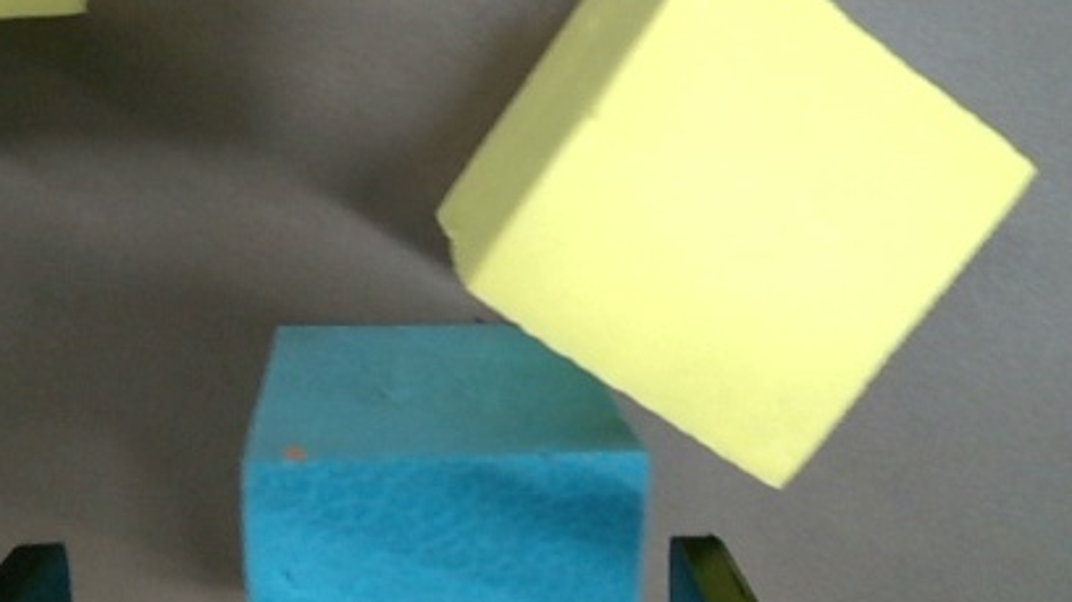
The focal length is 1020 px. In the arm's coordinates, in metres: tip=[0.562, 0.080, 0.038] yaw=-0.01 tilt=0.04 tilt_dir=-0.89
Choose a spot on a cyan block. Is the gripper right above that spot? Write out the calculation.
Cyan block: pixel (440, 577)
Going straight down, the gripper lands at: (372, 553)
Gap right in the picture ~ 0.010 m
Gap up in the picture ~ 0.006 m, after correcting for the viewing angle (in raw pixels, the point is below the landing spot)
Picture right, in the arm's axes = (cos(yaw), sin(yaw)) = (cos(-0.01), sin(-0.01)) = (1.000, -0.010)
Picture up, in the arm's axes = (-sin(yaw), cos(yaw)) = (0.010, 1.000)
Move = gap right * picture right + gap up * picture up = 0.010 * (1.000, -0.010) + 0.006 * (0.010, 1.000) = (0.010, 0.006) m
Target = tip + move = (0.562, 0.080) + (0.010, 0.006) = (0.572, 0.086) m
Distance to move = sqrt(0.010**2 + 0.006**2) = 0.012 m
Lined up (within 0.02 m)? 0.012 < 0.02, so yes
